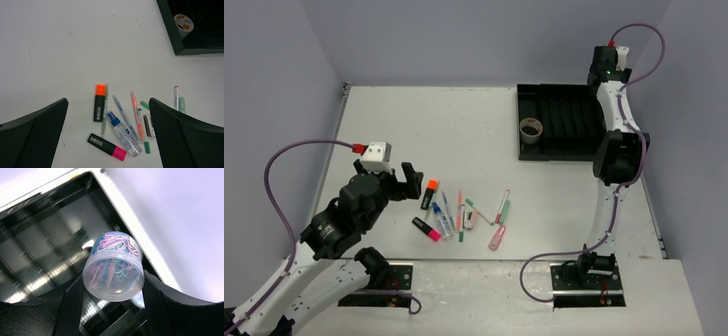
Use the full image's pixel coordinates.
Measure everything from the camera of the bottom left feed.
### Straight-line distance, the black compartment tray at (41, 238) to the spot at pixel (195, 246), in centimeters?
27.3cm.

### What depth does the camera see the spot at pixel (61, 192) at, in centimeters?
23.5cm.

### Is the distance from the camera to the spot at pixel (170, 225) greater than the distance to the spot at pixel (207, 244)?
Yes.

